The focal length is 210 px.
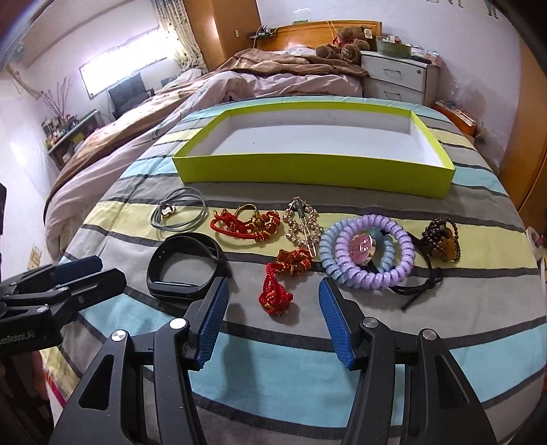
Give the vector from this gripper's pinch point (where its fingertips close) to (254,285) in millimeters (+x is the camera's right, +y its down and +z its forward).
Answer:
(-12, 0, 4)

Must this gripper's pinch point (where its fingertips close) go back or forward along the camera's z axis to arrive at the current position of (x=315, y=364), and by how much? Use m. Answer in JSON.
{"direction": "back", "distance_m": 0.036}

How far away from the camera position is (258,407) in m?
0.08

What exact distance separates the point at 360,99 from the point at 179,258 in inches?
15.61

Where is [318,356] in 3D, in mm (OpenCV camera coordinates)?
(25, 68, 96)

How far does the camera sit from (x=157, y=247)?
167mm

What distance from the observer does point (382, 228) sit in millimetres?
129

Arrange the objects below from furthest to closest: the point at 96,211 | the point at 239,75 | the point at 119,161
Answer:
the point at 239,75
the point at 119,161
the point at 96,211

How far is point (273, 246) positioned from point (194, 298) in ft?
0.21

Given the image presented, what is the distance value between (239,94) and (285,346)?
2.811ft

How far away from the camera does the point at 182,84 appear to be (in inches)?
62.28

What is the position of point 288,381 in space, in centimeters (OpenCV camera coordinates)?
(0.9, 8.0, 9.0)

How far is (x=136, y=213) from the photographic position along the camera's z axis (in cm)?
20.8

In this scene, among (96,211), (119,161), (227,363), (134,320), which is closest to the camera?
(227,363)

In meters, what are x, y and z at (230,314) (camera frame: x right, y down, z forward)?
(-0.025, 0.052, 0.122)

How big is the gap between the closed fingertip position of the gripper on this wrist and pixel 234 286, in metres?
0.03

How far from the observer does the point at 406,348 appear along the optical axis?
2.37 inches

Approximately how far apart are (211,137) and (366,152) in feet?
0.66

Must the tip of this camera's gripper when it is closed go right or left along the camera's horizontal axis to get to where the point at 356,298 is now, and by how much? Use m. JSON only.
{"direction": "right", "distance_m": 0.049}

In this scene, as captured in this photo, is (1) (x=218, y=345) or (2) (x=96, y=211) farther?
(2) (x=96, y=211)

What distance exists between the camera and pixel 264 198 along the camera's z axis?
18.4 centimetres

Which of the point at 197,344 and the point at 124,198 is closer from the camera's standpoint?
the point at 197,344

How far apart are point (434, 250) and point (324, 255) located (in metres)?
0.08

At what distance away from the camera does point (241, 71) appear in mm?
733

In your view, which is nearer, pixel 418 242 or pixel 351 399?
pixel 351 399

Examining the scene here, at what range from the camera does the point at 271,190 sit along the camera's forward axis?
18.8 cm

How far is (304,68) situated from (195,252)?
114.9cm
